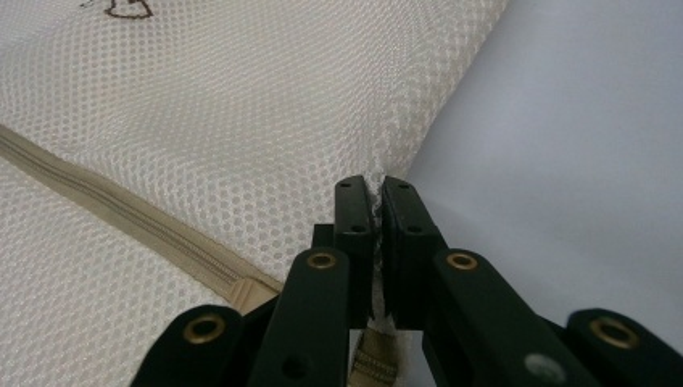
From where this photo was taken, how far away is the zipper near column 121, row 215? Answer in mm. approx. 142 millimetres
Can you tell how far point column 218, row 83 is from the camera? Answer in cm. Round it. approx. 17 centimetres
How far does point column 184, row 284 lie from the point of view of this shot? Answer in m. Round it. approx. 0.12 metres
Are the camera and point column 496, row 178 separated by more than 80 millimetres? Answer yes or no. yes
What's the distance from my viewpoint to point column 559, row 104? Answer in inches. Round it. approx. 5 inches
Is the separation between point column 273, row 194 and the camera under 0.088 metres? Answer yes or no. no
